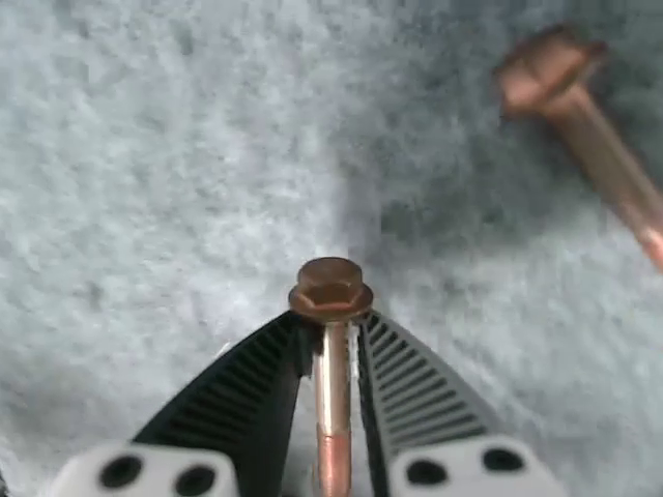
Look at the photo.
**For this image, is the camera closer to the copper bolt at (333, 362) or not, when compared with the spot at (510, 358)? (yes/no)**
yes

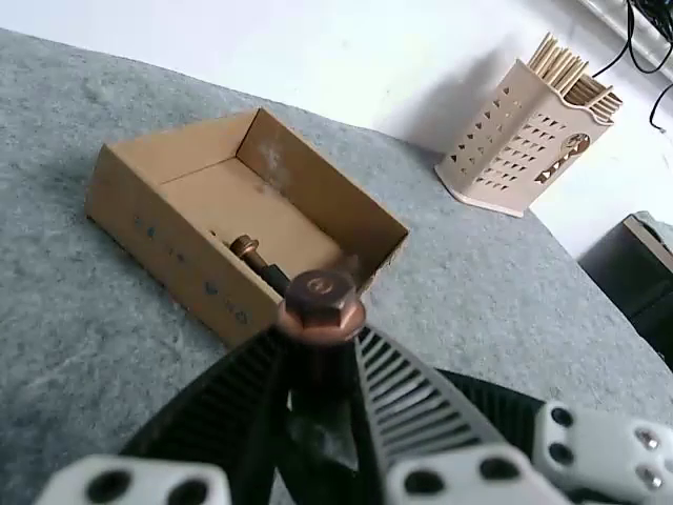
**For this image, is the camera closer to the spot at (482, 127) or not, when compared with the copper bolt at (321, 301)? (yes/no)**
no

